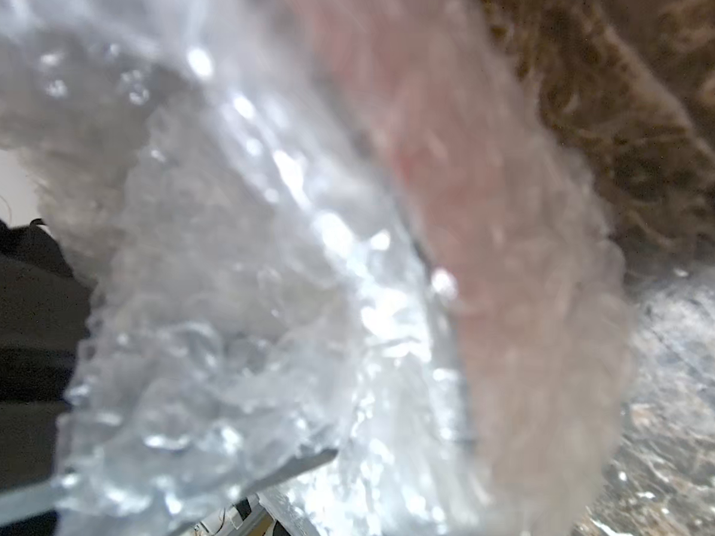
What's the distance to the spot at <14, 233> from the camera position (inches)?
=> 4.8 in
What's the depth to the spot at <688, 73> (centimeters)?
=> 6.1 cm
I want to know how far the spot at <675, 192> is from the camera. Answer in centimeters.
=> 6.9 cm
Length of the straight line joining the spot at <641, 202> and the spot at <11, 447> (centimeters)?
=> 11.7 cm
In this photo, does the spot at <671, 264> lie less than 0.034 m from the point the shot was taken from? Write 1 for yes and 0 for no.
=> 0
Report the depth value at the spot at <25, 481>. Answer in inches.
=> 2.6 in
